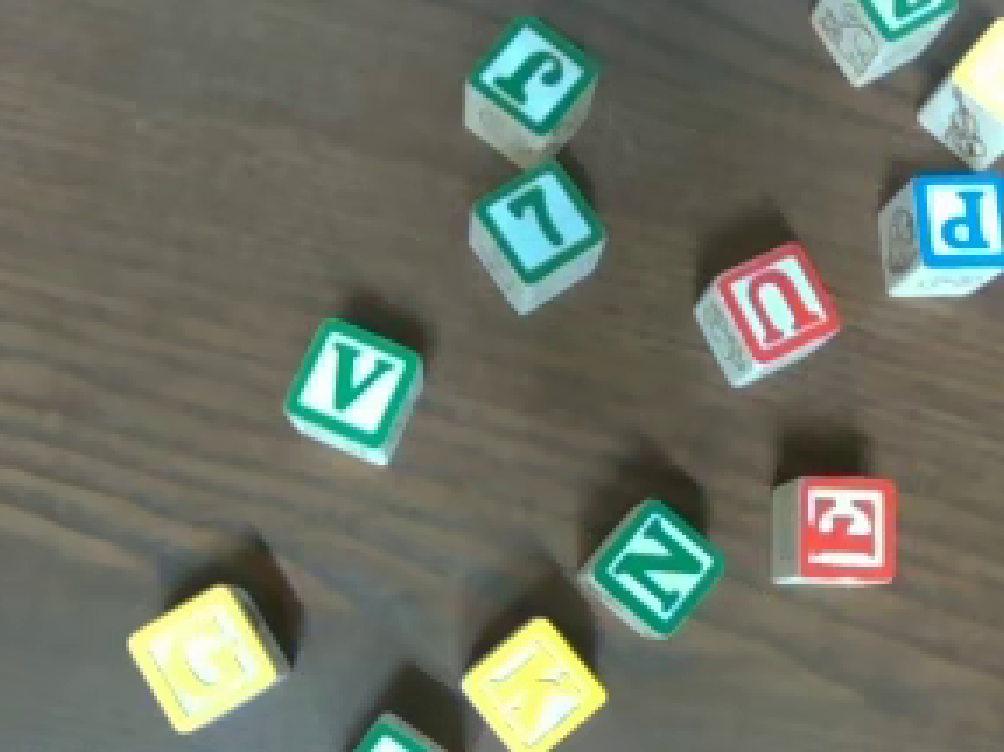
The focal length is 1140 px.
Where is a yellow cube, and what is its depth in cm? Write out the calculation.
Position in the image: (533, 690)
Edge pixels: (497, 647), (569, 733)
Size in the image = √((569 - 497)² + (733 - 647)²) = 112 px
Real size ≈ 3.1 cm
Distance = focal length · real size / size in the image = 1140 · 3.1 / 112 = 31.6 cm
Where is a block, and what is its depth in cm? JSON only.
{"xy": [883, 8], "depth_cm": 35.7}
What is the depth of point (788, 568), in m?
0.339
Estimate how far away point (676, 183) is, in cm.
37.3
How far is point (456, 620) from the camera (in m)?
0.345
